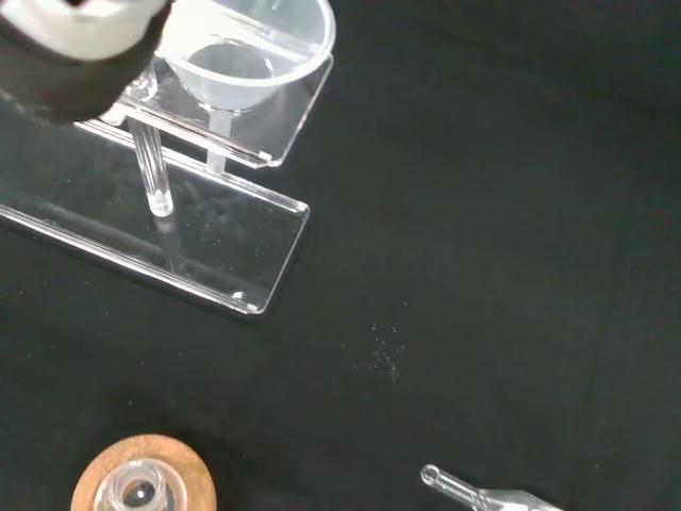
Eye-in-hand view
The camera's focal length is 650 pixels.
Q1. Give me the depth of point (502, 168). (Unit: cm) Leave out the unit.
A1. 53.4

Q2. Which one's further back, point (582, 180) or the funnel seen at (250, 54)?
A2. point (582, 180)

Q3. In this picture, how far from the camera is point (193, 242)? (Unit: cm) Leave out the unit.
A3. 46.8

